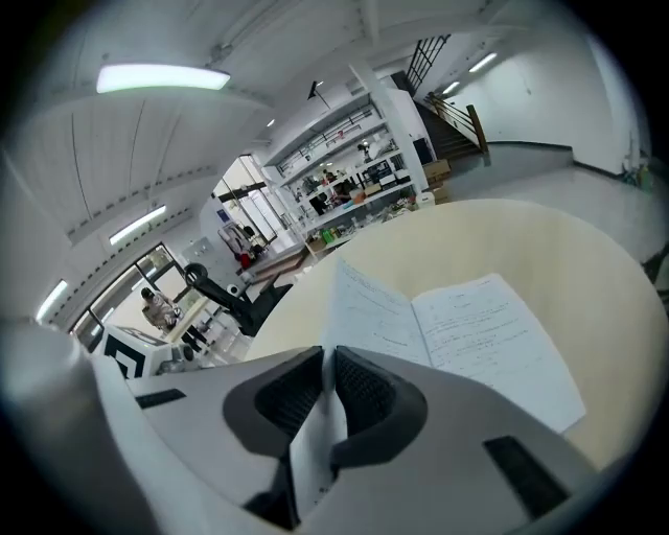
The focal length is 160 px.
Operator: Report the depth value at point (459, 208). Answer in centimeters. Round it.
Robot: 43 cm.
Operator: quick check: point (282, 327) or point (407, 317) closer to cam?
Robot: Point (407, 317).
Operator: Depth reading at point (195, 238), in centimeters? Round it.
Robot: 364 cm.
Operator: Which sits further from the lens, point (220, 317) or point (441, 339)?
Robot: Point (220, 317).
